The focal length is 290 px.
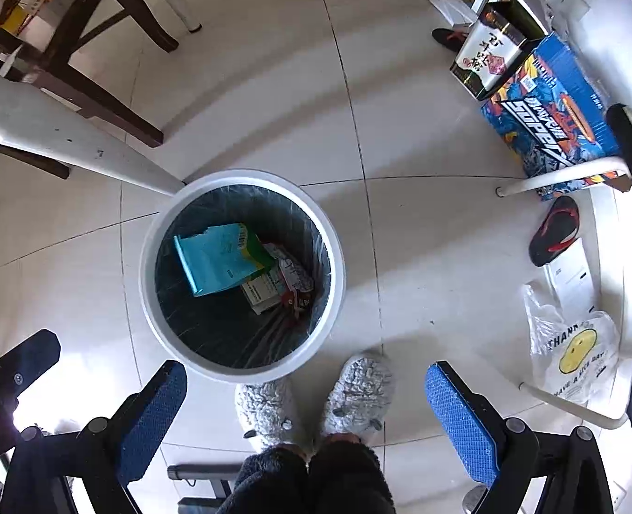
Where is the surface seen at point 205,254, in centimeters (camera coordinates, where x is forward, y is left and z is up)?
(36.0, 14.6, 0.5)

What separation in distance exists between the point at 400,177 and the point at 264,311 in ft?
1.260

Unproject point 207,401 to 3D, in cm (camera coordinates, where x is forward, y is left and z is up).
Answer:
(56.6, 24.9, -32.9)

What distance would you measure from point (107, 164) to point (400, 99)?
608 millimetres

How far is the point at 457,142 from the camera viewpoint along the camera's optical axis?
57.1cm

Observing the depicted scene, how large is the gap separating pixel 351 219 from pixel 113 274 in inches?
23.18

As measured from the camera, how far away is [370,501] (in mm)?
274

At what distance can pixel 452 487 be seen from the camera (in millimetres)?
523

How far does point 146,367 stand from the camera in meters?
0.576

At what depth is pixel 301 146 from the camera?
58.4 centimetres

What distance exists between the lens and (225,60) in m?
0.607

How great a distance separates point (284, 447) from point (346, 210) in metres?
0.483

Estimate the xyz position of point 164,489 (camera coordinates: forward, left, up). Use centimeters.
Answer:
(55.2, 45.0, -68.4)

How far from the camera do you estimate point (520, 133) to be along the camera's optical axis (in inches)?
19.32

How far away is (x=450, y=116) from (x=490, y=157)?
0.134 metres

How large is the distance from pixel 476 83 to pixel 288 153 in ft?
1.645

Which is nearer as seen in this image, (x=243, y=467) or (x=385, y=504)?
(x=385, y=504)

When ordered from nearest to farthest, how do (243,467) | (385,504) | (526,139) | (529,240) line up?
1. (385,504)
2. (243,467)
3. (526,139)
4. (529,240)

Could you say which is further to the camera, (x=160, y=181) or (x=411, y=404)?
(x=411, y=404)

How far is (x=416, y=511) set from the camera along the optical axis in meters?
0.522

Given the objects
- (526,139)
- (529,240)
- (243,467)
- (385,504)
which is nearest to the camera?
(385,504)

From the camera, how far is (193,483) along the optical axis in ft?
1.753
